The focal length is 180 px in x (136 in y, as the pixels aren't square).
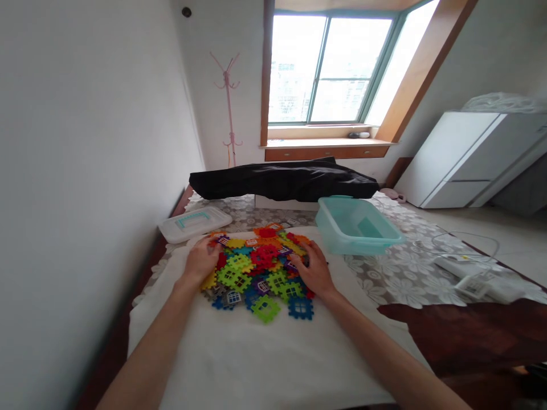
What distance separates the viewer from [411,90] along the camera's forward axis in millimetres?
1925

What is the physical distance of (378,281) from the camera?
51.1cm

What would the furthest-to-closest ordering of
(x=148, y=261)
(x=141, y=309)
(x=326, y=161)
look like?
(x=326, y=161), (x=148, y=261), (x=141, y=309)

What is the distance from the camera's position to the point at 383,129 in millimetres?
2333

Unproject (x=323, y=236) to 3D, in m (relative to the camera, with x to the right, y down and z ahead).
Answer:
(0.161, 0.140, 0.639)

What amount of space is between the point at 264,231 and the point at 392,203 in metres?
0.670

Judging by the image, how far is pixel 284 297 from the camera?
0.431 metres

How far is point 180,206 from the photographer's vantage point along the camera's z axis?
0.773m

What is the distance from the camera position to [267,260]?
0.472 meters

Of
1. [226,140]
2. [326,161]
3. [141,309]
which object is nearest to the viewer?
[141,309]

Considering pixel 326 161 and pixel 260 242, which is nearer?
pixel 260 242

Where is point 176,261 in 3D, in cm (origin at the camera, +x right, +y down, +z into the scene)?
(-27.6, 21.2, 48.6)

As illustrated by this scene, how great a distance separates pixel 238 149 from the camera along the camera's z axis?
1.686 metres

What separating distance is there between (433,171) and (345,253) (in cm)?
236.0

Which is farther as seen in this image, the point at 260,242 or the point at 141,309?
the point at 260,242

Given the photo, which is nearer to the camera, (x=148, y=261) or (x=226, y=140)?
(x=148, y=261)

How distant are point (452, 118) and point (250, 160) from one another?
1.975 meters

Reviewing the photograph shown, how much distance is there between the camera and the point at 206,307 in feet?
1.284

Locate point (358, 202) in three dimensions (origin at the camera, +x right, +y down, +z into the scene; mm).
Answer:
(295, -14, 684)

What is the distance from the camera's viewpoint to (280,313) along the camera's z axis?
402 mm

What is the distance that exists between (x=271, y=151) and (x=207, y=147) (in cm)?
68.5

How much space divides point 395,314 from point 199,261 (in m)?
0.460

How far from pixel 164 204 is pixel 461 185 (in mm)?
2972
